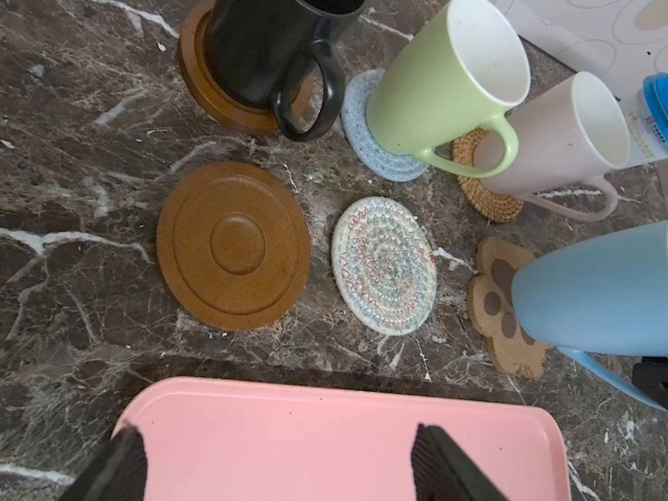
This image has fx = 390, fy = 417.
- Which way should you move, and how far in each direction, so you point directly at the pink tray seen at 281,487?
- Right by 0.2cm, then down by 15.5cm.
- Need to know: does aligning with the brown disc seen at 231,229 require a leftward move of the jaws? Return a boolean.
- True
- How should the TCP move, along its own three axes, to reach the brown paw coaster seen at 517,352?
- Right by 22.2cm, then down by 16.9cm, then forward by 21.2cm.
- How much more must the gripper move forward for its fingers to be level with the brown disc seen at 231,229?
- 17.5cm.
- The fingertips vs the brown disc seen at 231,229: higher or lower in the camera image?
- Lower.
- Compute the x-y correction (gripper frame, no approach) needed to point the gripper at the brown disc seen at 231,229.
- Left by 3.2cm, then down by 3.1cm.
